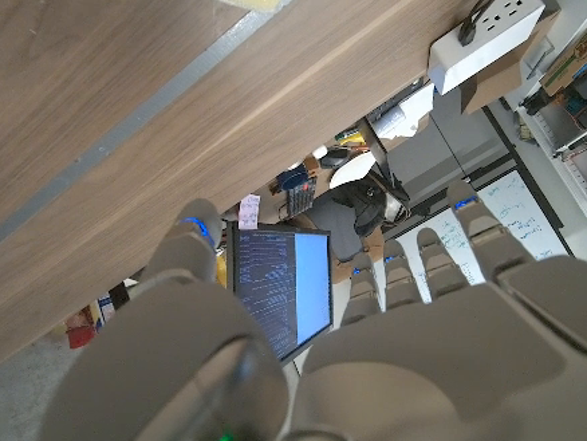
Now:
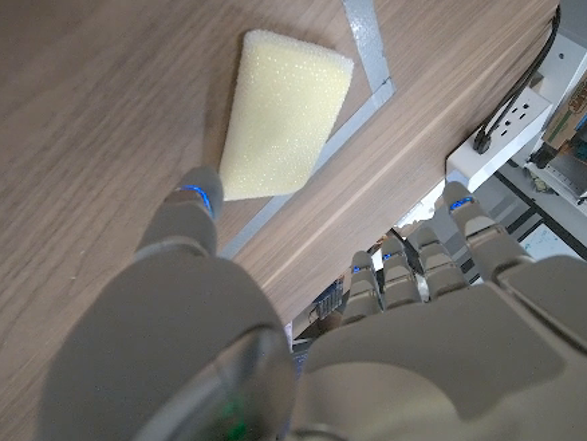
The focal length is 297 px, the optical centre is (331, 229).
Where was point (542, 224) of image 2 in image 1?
[514, 171]
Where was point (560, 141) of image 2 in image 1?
[556, 87]
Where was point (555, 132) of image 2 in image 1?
[554, 76]
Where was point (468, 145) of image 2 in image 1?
[454, 34]
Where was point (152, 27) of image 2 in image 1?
out of view
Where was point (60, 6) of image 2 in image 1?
out of view
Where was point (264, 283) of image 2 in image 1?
[232, 129]
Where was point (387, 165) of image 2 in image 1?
[368, 27]
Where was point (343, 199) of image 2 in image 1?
[319, 52]
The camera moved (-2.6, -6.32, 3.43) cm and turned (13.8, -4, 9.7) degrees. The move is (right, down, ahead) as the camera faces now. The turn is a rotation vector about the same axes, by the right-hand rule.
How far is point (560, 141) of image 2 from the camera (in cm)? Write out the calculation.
In image 1: (556, 87)
Lens distortion: small, but non-square pixels can throw off triangulation
Depth ~ 147.2 cm
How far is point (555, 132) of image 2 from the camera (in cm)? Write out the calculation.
In image 1: (554, 76)
Lens distortion: small, but non-square pixels can throw off triangulation
Depth ~ 146.6 cm
